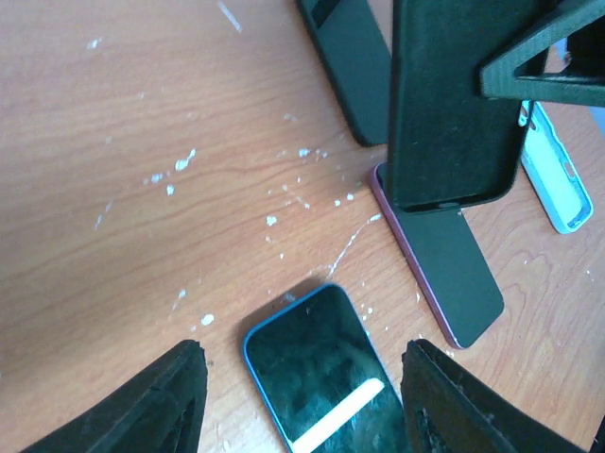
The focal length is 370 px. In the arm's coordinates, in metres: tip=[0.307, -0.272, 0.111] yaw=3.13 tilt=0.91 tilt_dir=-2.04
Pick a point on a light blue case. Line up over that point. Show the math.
Light blue case: at (549, 167)
Where the gripper would land: (198, 362)
Error right in the picture ≈ 0.360 m
Error up in the picture ≈ 0.201 m
Picture right, in the arm's axes = (cos(yaw), sin(yaw)) = (cos(3.13), sin(3.13)) = (-1.000, 0.012)
Picture up, in the arm's axes = (-sin(yaw), cos(yaw)) = (-0.012, -1.000)
Move = error right * picture right + error up * picture up = 0.360 * (-1.000, 0.012) + 0.201 * (-0.012, -1.000) = (-0.362, -0.197) m
Target = tip + move = (0.307, -0.272) + (-0.362, -0.197) = (-0.055, -0.469) m
Distance to move = sqrt((-0.362)^2 + (-0.197)^2) = 0.412 m
Lined up before moving (within 0.02 m)? 0.412 >= 0.02, so no
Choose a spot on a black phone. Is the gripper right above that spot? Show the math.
Black phone: at (331, 398)
Where the gripper would land: (198, 362)
Error right in the picture ≈ 0.070 m
Error up in the picture ≈ -0.018 m
Picture right, in the arm's axes = (cos(yaw), sin(yaw)) = (cos(3.13), sin(3.13)) = (-1.000, 0.012)
Picture up, in the arm's axes = (-sin(yaw), cos(yaw)) = (-0.012, -1.000)
Move = error right * picture right + error up * picture up = 0.070 * (-1.000, 0.012) + (-0.018) * (-0.012, -1.000) = (-0.070, 0.019) m
Target = tip + move = (0.307, -0.272) + (-0.070, 0.019) = (0.237, -0.253) m
Distance to move = sqrt((-0.070)^2 + 0.019^2) = 0.073 m
Lined up (within 0.02 m)? 0.073 >= 0.02, so no
